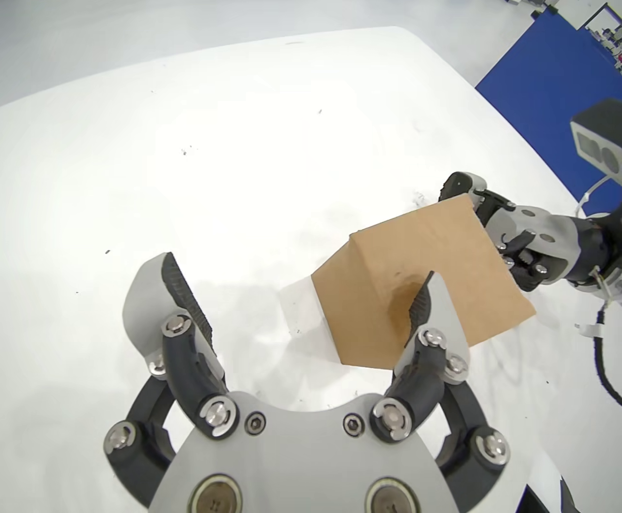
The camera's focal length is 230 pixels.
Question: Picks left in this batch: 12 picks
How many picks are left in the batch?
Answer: There are 12 picks left in the batch.

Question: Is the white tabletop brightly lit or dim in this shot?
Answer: The white tabletop is brightly lit.

Question: what's the real distance the carton @ x=438, y=253 to the surface at x=418, y=342
Spell it out.
Answer: Six centimetres.

Question: Are the camera and the surface at x=385, y=339 separated by more than 20 centimetres?
Answer: No.

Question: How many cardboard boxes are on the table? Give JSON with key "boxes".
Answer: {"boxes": 1}

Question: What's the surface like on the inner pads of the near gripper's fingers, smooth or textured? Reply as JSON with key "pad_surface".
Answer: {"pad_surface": "textured"}

Question: Estimate the camera's range to the surface at x=523, y=440. Spell it out.
Answer: Twenty-one centimetres.

Question: For this image, determine the depth of the carton @ x=438, y=253. Spell it out.
Answer: Twelve centimetres.

